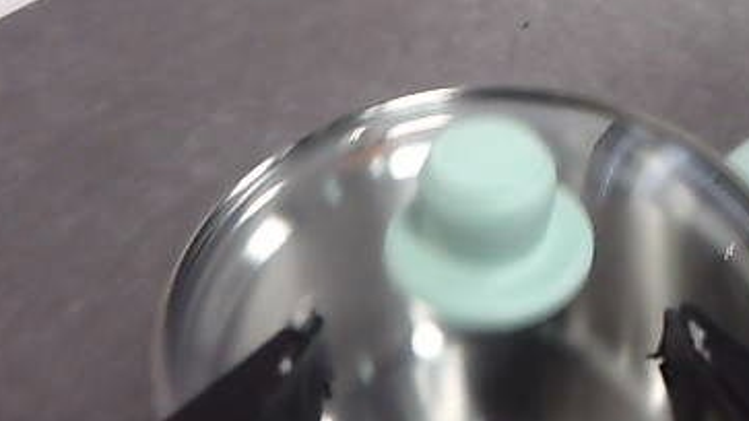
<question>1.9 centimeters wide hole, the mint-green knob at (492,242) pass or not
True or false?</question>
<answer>False</answer>
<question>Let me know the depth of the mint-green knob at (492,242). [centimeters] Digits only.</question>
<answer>20.8</answer>
